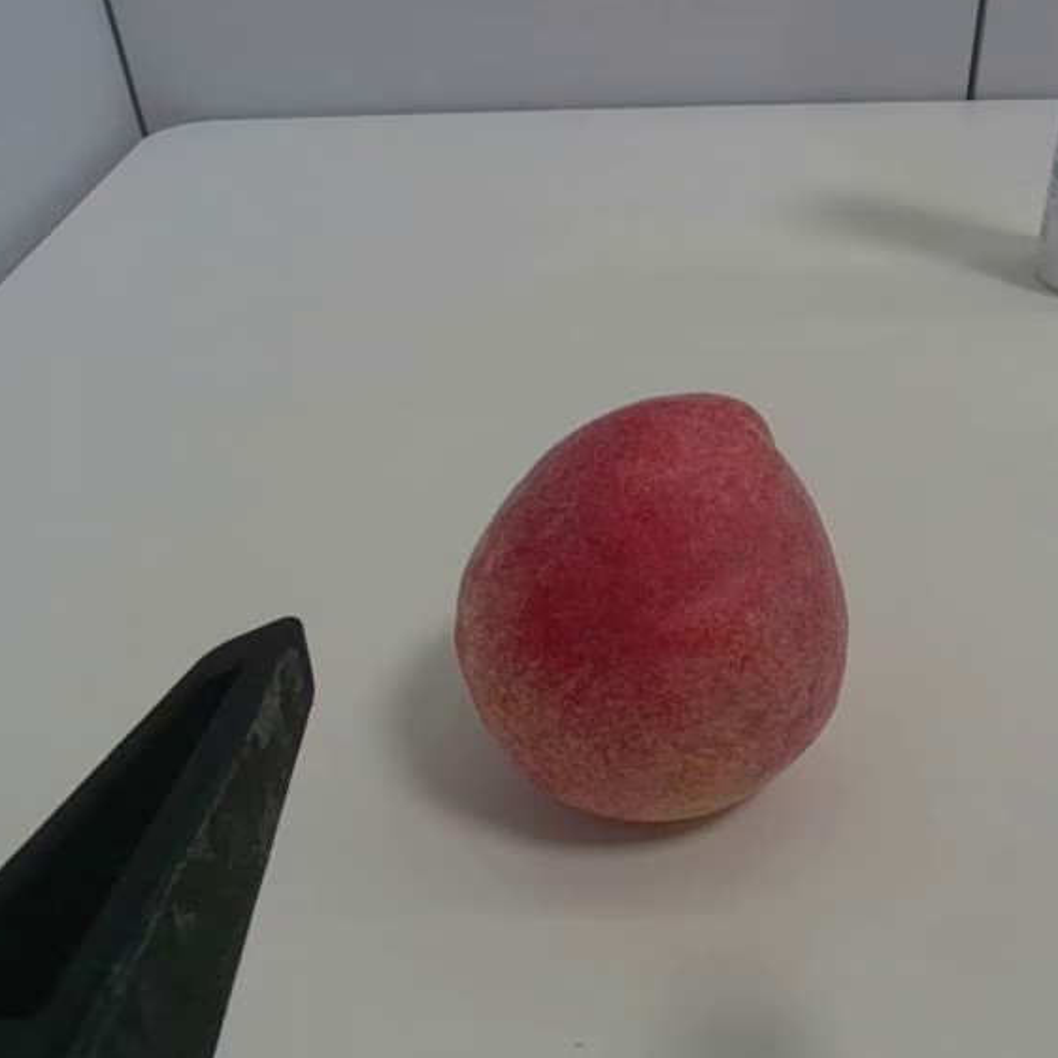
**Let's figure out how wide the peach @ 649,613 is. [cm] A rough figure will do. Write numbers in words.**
seven centimetres

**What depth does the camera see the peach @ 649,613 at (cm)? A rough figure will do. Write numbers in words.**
twenty centimetres

